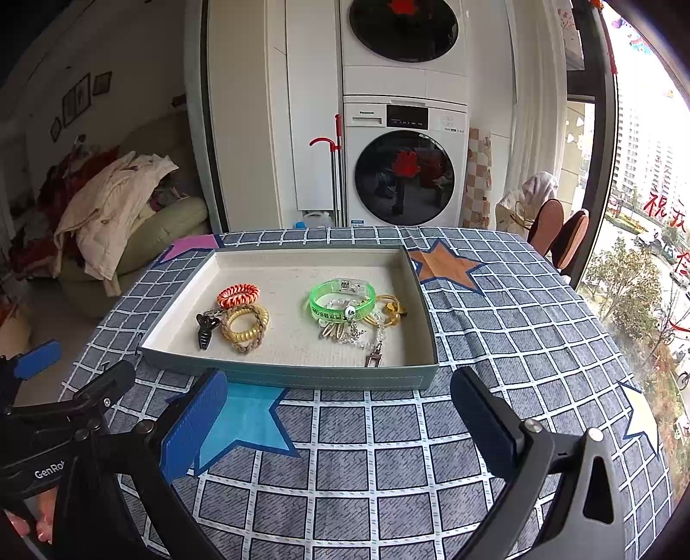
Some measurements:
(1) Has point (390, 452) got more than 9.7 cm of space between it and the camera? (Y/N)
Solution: Y
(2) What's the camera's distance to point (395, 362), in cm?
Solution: 24.0 cm
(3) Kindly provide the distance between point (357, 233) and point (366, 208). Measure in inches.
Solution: 34.3 in
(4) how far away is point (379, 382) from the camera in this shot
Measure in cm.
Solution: 20.7 cm
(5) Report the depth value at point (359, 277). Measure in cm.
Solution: 35.9 cm
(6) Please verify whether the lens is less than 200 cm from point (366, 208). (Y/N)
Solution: Y
